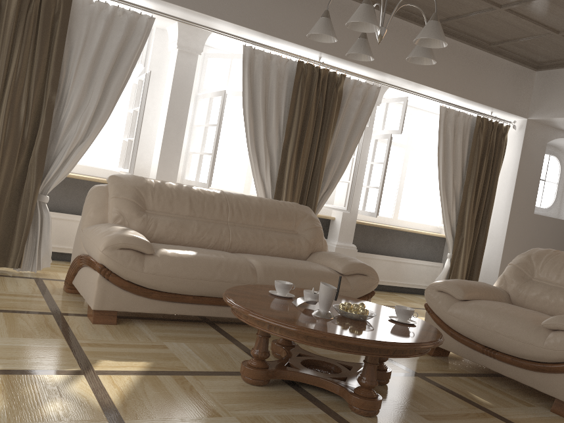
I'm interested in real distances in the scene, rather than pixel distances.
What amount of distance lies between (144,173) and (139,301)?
2265 millimetres

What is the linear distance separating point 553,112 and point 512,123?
537mm

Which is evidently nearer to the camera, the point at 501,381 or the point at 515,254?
the point at 501,381

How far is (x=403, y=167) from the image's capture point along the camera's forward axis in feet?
23.9

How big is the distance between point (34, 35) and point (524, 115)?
5.27 meters

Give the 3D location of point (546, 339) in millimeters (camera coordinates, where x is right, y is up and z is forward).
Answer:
(1536, -740, 3439)

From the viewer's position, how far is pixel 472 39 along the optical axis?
6104mm

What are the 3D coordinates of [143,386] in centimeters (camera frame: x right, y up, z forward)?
(-62, -78, 260)

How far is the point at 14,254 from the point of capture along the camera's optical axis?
14.5ft

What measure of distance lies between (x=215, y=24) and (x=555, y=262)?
130 inches

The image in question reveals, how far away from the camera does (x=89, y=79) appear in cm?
456

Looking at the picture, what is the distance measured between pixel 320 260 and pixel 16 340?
2363mm

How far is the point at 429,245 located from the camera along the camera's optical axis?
24.6 feet

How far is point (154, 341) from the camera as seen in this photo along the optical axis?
332 centimetres

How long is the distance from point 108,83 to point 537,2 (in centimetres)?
362

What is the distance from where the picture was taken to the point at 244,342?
12.0 ft

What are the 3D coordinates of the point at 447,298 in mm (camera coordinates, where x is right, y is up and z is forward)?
(1162, -610, 4141)

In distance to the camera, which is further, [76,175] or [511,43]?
[511,43]

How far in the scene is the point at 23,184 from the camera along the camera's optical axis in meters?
4.45

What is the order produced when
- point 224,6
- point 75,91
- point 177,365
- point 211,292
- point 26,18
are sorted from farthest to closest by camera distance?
point 224,6
point 75,91
point 26,18
point 211,292
point 177,365

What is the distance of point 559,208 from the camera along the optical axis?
7632mm

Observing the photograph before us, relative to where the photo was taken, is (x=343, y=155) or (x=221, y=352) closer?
(x=221, y=352)

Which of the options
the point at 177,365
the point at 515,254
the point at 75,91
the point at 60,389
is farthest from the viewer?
the point at 515,254
